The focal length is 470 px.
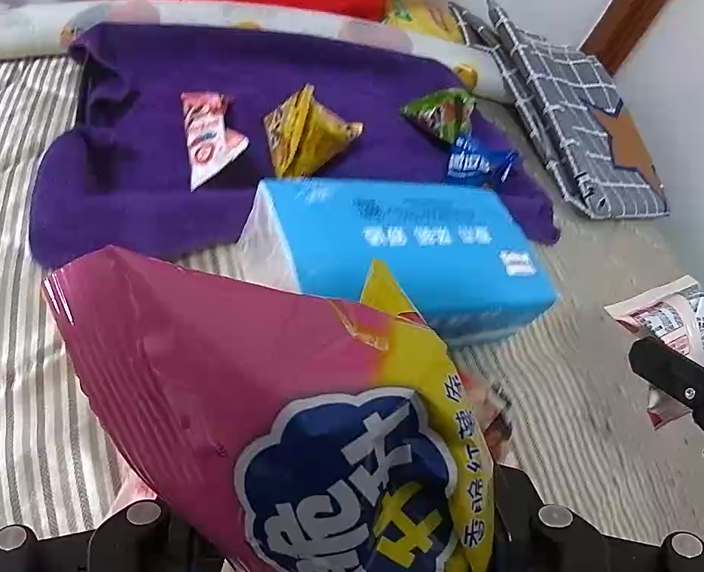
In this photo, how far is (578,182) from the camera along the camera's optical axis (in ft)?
1.408

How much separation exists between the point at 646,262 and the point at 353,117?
14.16 inches

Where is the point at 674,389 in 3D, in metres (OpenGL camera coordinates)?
(0.141, -0.043, -0.163)

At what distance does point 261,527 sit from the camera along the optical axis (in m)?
0.063

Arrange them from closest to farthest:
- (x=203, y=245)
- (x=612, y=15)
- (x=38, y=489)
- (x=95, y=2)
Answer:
(x=38, y=489) < (x=203, y=245) < (x=95, y=2) < (x=612, y=15)

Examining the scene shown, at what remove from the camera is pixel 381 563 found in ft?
0.213

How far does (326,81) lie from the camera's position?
38.8 cm

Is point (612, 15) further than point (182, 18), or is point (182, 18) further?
point (612, 15)

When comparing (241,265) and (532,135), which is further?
(532,135)

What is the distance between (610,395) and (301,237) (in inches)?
10.12

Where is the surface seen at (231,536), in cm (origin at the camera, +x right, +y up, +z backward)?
(-1.9, -4.0, -6.5)

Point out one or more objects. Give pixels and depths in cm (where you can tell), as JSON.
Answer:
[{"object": "folded checked cloth", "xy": [575, 111]}, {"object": "blue tissue pack", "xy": [402, 247], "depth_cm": 21.5}, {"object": "purple towel", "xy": [160, 157], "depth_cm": 26.9}]

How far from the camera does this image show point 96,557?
0.059 metres

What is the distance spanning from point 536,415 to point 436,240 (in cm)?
13.0

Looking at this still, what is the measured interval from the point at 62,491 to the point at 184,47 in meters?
0.329

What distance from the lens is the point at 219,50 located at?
340mm

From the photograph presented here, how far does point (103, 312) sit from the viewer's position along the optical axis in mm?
68

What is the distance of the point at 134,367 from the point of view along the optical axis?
0.066 metres
